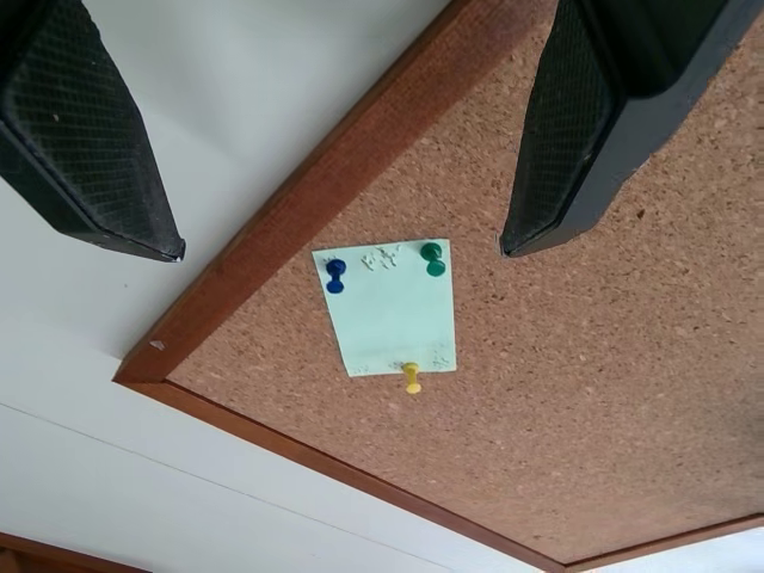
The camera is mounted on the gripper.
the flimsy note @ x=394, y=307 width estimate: 2.0 in
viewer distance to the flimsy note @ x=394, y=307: 7.6 in
